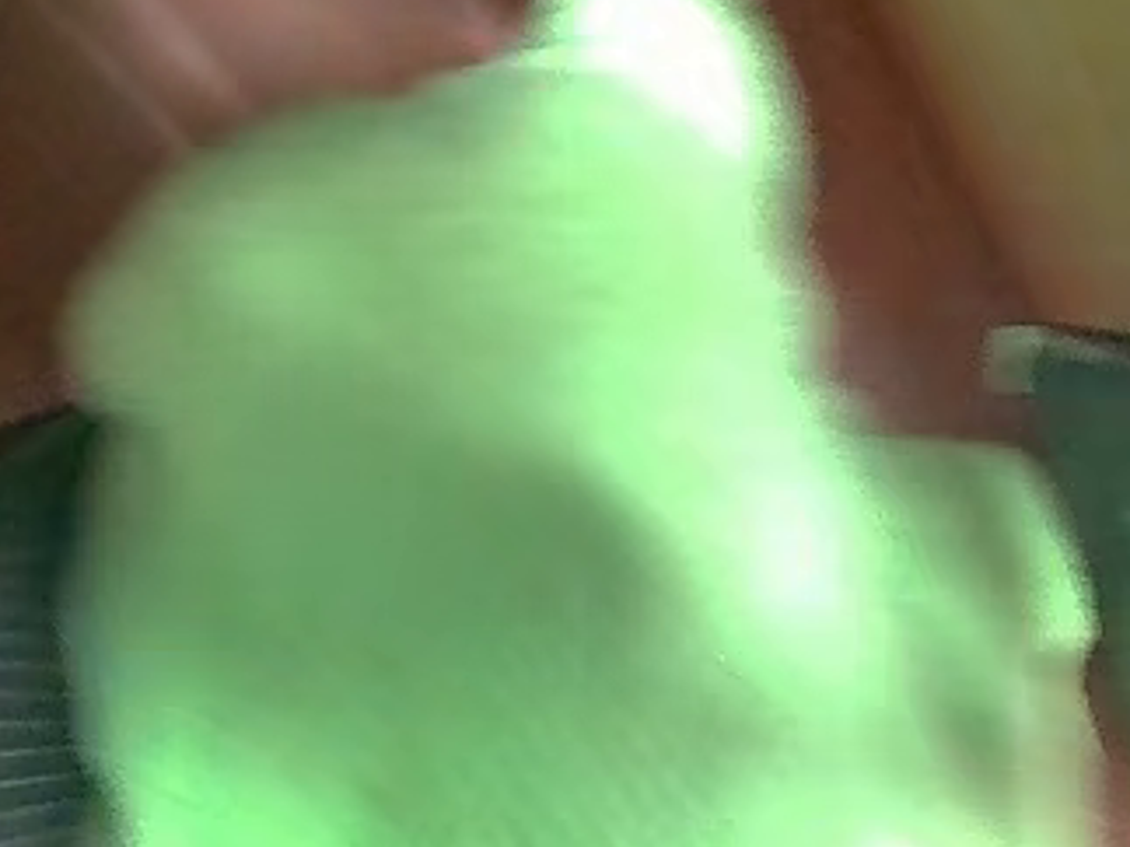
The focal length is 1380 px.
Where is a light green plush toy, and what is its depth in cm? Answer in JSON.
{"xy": [463, 635], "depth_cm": 8.2}
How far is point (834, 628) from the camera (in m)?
0.086
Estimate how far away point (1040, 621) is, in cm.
9.6
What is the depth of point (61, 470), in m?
0.096
